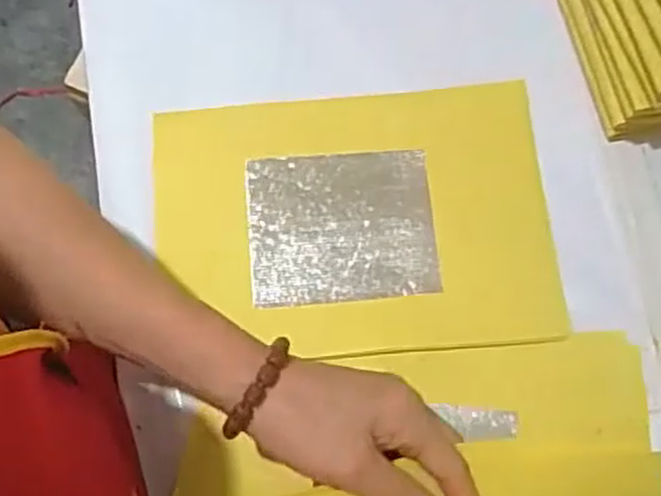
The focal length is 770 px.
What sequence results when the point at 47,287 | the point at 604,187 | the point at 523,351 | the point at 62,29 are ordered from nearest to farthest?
1. the point at 47,287
2. the point at 523,351
3. the point at 604,187
4. the point at 62,29

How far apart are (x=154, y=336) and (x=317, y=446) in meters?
0.085

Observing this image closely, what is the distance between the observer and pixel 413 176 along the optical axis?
461 mm

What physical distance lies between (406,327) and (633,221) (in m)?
0.154

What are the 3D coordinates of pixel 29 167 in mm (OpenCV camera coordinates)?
(-132, -35, 336)

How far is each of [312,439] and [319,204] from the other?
16.5cm

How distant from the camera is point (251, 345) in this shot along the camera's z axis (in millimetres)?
347

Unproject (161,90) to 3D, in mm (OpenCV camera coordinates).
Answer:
(-121, -113, 552)

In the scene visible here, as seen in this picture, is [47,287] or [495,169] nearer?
[47,287]

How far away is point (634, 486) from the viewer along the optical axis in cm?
35.5

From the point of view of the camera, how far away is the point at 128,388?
42.1 centimetres

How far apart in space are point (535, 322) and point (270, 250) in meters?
0.154

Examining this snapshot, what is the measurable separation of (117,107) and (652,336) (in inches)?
14.83

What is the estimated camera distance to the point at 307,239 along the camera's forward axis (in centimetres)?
45.0

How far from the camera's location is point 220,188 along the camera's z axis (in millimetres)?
459

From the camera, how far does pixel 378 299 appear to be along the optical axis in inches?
17.27

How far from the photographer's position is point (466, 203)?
18.05 inches

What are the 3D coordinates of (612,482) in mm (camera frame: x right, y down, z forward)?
(129, 107, 358)

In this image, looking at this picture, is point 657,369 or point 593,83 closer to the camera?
point 657,369

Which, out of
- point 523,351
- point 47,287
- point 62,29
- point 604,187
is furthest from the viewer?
point 62,29

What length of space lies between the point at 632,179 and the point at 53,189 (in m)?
0.333

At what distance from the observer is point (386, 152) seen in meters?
0.466
